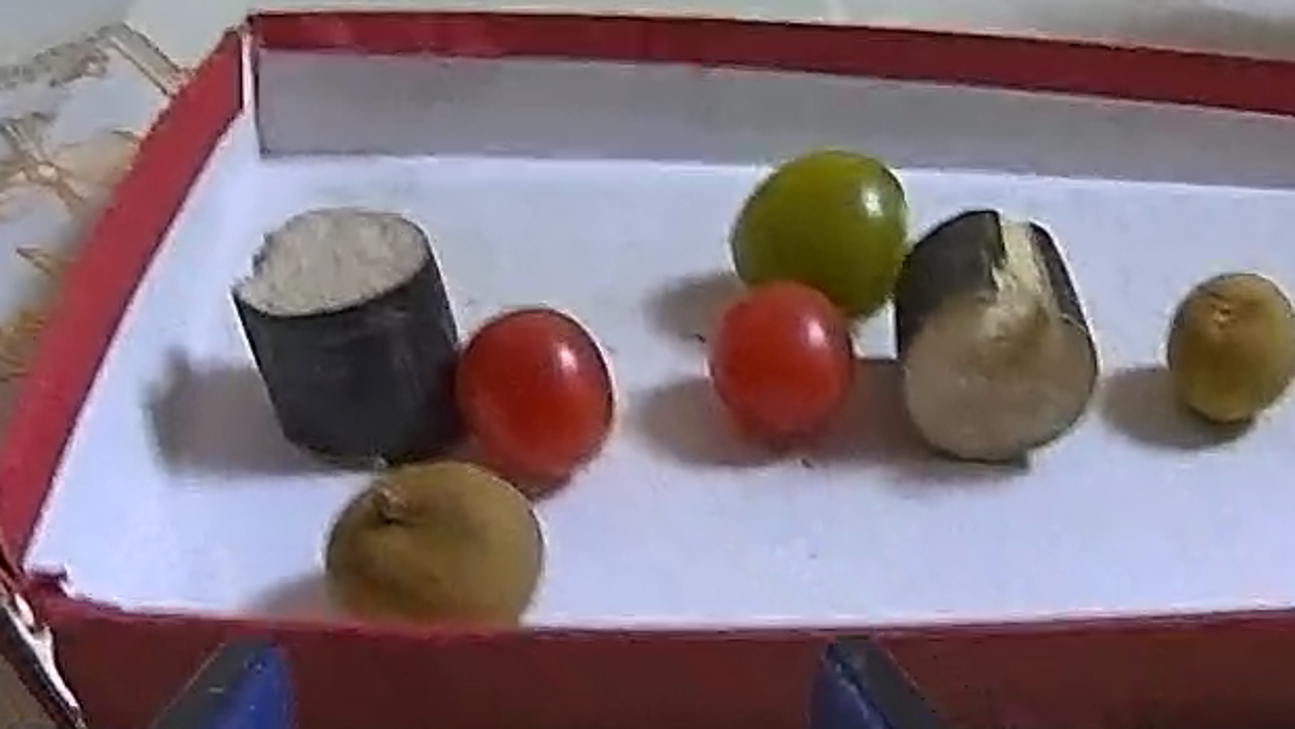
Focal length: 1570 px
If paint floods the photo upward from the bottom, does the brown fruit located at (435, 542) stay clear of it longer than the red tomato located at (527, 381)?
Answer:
no
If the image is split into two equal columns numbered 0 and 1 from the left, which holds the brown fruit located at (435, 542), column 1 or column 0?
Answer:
column 0
